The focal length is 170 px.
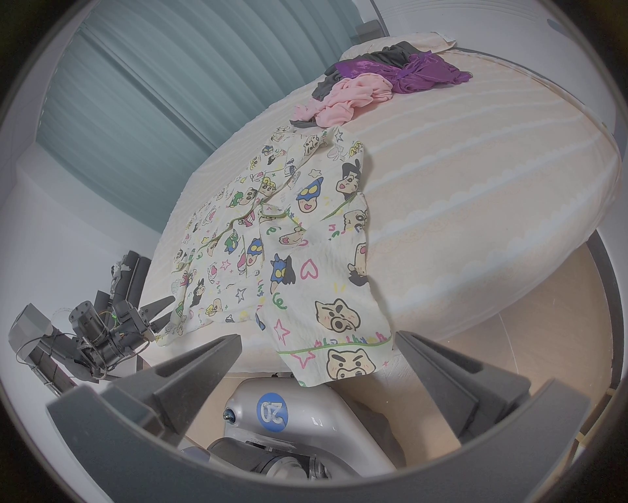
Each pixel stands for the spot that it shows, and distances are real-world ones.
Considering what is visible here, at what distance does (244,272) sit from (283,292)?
9.8 cm

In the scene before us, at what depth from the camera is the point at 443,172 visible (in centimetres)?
16.8

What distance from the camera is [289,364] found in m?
0.157

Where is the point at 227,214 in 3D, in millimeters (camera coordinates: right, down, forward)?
(-208, -90, 373)

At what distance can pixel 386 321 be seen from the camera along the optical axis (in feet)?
0.460

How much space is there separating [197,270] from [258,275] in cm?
24.0

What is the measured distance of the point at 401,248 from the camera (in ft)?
0.535

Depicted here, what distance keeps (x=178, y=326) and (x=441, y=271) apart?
485 mm

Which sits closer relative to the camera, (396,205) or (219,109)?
(396,205)

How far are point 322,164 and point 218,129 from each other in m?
1.563

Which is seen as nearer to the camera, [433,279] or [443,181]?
[433,279]

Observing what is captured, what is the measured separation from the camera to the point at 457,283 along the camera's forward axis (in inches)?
4.87

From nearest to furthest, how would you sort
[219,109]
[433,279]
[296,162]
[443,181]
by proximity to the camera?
[433,279] → [443,181] → [296,162] → [219,109]

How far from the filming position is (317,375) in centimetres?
14.6

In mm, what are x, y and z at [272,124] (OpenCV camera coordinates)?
(-179, -554, 619)

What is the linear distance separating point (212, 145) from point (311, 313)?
1.821 metres

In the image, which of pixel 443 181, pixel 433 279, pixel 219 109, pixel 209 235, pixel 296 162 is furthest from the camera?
pixel 219 109

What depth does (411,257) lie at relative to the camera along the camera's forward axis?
154mm

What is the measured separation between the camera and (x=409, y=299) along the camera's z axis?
14.1 centimetres

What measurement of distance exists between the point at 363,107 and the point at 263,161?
0.969 feet

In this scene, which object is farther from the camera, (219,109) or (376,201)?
(219,109)

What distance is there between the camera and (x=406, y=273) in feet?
0.495

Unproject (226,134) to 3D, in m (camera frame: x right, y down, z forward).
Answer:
(-0.803, -1.074, 1.250)
